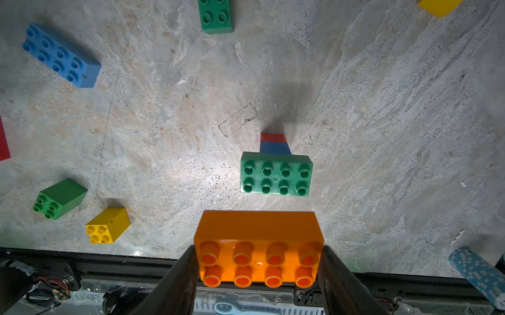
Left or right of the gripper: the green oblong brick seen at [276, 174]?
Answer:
Right
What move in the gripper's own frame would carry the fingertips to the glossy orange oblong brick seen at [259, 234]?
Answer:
0.0 in to the right, then 0.7 in up, then 0.0 in back
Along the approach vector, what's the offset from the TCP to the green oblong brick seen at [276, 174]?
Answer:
2.8 in
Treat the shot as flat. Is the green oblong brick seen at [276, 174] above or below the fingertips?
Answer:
Above
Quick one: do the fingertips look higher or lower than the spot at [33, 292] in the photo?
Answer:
Higher
